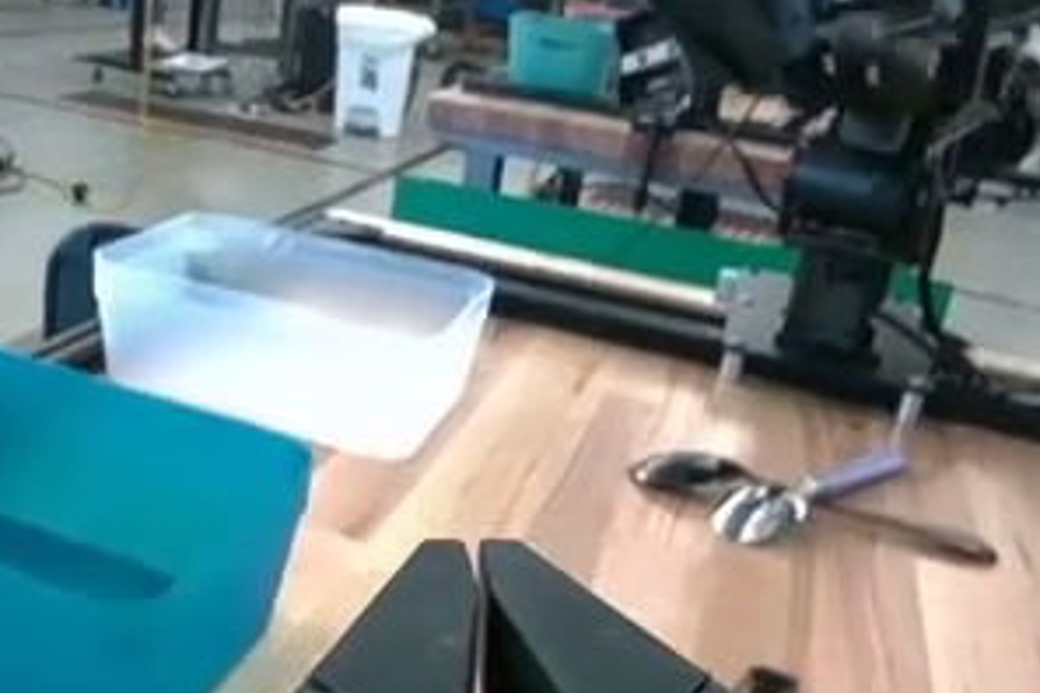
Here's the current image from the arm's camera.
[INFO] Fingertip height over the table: 18.6 centimetres
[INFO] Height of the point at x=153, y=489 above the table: 2.4 centimetres
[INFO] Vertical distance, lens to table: 24.6 centimetres
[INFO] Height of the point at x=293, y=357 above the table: 3.6 centimetres
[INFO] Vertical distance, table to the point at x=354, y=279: 4.0 centimetres
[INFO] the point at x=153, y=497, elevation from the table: 2.0 centimetres
